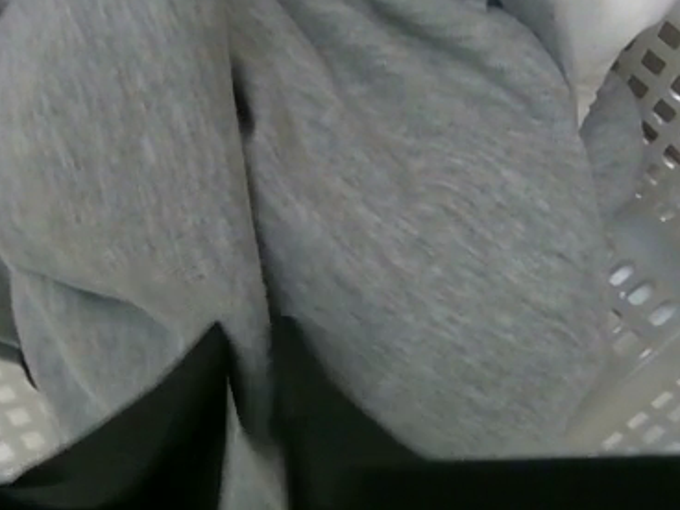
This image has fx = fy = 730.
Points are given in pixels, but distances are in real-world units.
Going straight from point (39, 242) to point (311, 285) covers 5.7 centimeters.
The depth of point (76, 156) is 13.5 centimeters.
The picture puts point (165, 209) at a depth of 13.3 centimeters.
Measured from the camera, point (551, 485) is 3.4 centimeters away.
